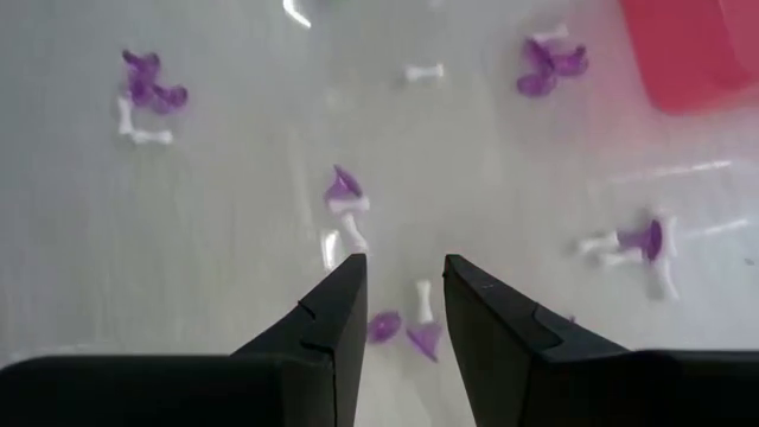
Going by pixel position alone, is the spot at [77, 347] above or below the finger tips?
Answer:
Below.
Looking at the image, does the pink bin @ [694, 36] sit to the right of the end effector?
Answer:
Yes.
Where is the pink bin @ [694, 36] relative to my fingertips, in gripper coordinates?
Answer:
15.1 cm right; 7.0 cm up; 11.9 cm forward.
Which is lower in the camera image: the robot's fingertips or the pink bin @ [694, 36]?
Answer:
The robot's fingertips.
